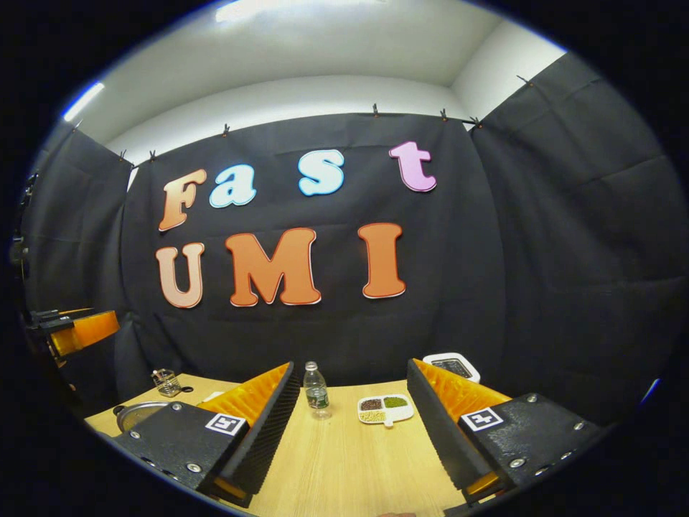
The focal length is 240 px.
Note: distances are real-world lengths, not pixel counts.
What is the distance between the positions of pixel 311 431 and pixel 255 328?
0.468 m

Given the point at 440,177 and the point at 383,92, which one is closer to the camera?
the point at 440,177

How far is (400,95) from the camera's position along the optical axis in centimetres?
117.0

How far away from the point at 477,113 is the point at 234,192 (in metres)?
1.719

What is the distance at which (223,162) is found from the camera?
0.848m

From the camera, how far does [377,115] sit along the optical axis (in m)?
0.980

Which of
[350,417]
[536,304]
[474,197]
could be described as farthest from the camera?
[474,197]

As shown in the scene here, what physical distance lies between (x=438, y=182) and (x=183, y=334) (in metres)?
1.311

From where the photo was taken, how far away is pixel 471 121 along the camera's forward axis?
105.9 centimetres

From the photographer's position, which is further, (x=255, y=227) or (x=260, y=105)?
(x=260, y=105)

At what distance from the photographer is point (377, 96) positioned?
1.161 metres

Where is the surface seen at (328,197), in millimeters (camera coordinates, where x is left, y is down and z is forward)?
(62, -264, 854)

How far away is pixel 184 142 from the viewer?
1035 millimetres

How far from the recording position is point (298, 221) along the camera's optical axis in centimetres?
82.4

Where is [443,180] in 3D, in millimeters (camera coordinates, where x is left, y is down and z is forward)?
(-436, -393, 897)

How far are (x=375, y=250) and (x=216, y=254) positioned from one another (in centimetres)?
59.9

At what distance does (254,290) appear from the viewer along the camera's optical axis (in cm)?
78.6

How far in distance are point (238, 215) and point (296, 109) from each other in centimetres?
94.3

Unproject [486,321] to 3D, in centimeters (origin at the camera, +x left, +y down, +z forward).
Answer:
(-57.2, 28.4, 76.6)

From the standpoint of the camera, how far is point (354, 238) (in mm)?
823

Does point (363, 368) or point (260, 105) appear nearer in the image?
point (363, 368)

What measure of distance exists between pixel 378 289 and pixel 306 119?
0.959 m

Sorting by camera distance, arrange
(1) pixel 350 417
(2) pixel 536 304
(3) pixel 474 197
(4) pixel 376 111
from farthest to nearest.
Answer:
(4) pixel 376 111 → (3) pixel 474 197 → (2) pixel 536 304 → (1) pixel 350 417
